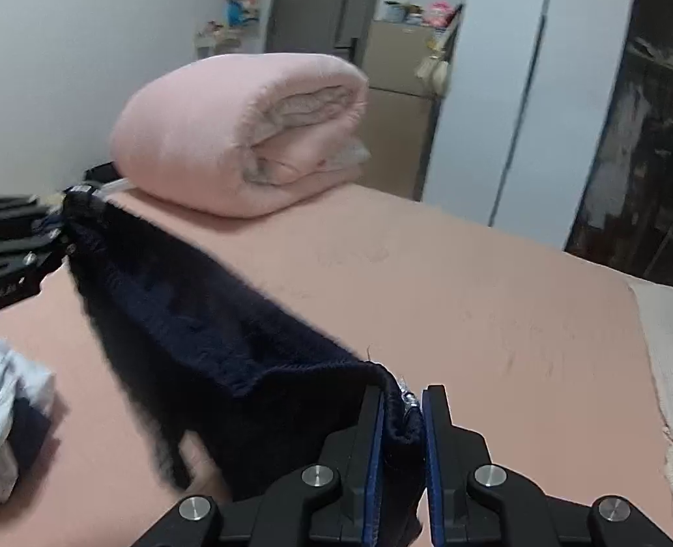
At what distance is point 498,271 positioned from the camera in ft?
3.090

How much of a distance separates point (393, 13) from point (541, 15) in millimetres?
874

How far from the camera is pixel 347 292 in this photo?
78.7cm

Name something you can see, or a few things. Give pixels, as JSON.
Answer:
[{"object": "cloth", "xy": [201, 315]}]

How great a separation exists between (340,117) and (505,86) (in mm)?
936

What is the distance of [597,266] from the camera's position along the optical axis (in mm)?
1058

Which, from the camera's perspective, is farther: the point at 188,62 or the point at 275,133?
the point at 188,62

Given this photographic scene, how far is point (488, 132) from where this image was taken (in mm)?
1747

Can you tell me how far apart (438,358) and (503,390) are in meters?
0.119

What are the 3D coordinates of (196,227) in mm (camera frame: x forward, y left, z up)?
(976, 354, 116)

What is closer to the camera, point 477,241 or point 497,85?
point 477,241

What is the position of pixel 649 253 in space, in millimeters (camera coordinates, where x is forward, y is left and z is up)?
(1583, -1539, 123)

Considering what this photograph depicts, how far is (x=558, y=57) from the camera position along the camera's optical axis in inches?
56.70

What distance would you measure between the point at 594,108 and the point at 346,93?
1.159m

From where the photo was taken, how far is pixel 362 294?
2.581ft

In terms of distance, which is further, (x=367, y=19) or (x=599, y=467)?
(x=367, y=19)

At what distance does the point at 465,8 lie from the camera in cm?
156.4

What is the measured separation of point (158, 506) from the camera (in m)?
0.359
